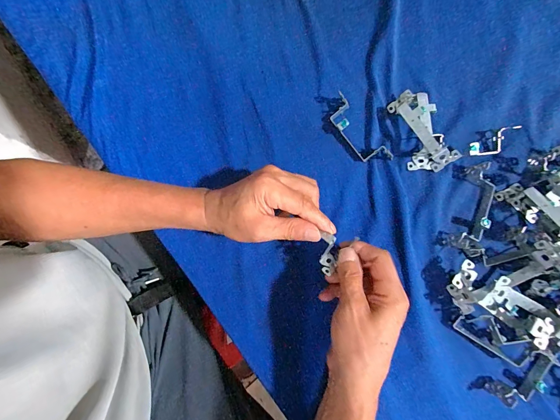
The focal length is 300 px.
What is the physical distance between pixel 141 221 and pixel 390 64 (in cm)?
37.5

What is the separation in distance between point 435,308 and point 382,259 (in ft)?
0.366

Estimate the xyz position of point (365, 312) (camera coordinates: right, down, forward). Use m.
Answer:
(0.077, 0.093, 0.272)

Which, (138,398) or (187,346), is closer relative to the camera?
(138,398)

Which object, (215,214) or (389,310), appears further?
(215,214)

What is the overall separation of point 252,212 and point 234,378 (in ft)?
0.833

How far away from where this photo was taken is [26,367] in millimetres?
229

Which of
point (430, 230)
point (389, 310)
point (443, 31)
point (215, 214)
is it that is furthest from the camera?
point (443, 31)

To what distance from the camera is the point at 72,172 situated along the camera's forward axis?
0.301 m

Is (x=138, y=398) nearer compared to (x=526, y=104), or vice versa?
(x=138, y=398)

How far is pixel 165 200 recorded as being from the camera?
0.317 metres

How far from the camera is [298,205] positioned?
293mm

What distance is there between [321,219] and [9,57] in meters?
1.386

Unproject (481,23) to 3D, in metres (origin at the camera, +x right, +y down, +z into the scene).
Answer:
(0.281, -0.260, 0.422)

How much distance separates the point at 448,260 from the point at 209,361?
0.337 m

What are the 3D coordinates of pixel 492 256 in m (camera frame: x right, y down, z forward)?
(0.247, 0.054, 0.351)

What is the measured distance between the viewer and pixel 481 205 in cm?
36.3

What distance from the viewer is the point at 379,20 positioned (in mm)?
424

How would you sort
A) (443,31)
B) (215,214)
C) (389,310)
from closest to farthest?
1. (389,310)
2. (215,214)
3. (443,31)

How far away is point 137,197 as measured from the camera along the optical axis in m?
0.312

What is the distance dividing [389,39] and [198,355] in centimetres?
51.3

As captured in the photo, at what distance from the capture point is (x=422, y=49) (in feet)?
1.363

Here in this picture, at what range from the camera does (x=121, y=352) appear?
1.080 feet
